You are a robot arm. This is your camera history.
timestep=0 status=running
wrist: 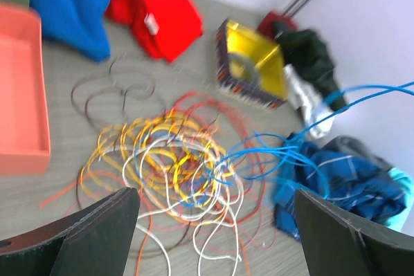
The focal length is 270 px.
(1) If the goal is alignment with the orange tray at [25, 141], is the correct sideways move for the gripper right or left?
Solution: left
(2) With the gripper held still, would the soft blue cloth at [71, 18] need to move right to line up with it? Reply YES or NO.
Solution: YES
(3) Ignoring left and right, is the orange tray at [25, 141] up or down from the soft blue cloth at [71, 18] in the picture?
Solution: down
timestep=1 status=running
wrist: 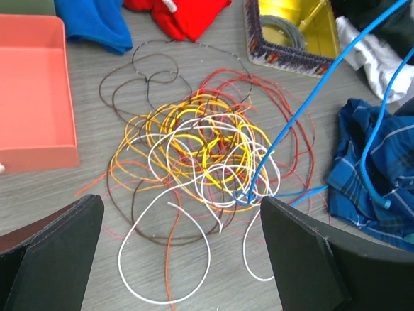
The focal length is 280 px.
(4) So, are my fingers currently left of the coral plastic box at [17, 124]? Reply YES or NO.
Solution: NO
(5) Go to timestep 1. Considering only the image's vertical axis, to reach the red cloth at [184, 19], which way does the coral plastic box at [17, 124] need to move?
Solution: up
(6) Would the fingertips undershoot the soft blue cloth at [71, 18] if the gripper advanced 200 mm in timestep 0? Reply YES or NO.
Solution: YES
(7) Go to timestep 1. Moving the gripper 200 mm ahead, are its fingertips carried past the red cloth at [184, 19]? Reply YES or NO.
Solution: NO
